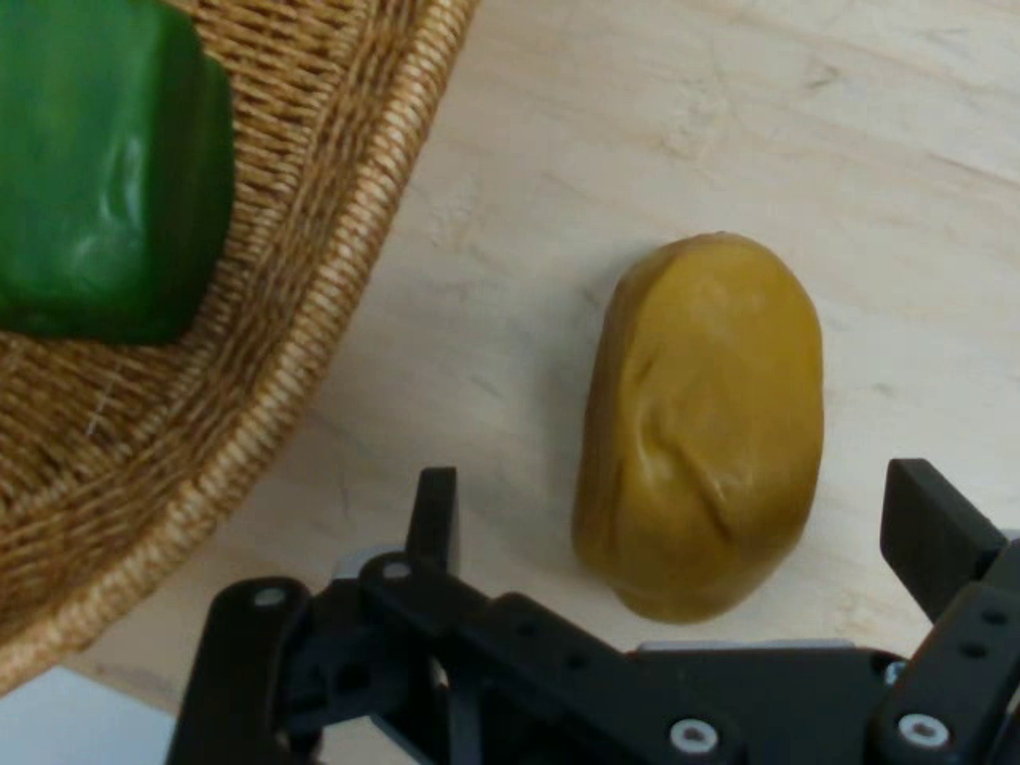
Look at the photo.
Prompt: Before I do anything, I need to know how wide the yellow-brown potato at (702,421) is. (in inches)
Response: 2.3 in, roughly.

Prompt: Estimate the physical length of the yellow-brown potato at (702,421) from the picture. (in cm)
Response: About 9.8 cm.

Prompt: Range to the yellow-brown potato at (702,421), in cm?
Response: Roughly 22.1 cm.

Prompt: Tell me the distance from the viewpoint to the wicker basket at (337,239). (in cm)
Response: Roughly 20.3 cm from the viewpoint.

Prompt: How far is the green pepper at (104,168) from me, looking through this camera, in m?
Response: 0.214 m from the camera.

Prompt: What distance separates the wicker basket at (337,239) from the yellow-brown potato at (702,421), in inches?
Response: That's roughly 3.6 in.

